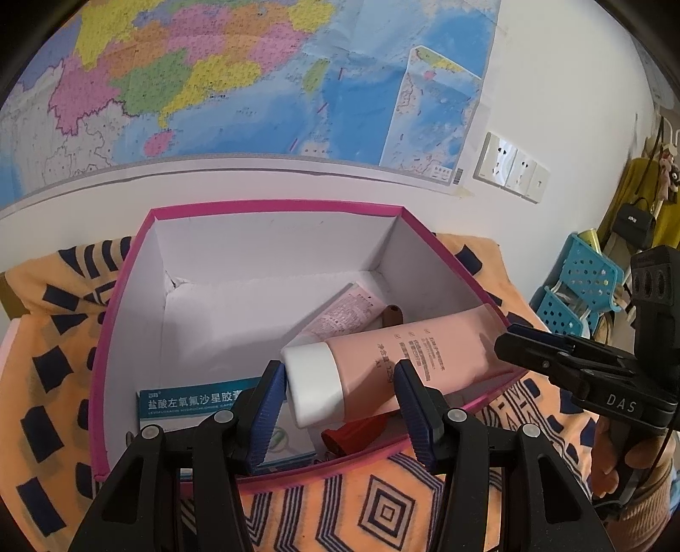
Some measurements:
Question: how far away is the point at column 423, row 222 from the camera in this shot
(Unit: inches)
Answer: 15.5 in.

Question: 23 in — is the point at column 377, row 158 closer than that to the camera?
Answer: Yes.

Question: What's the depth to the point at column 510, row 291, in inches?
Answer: 16.6 in.

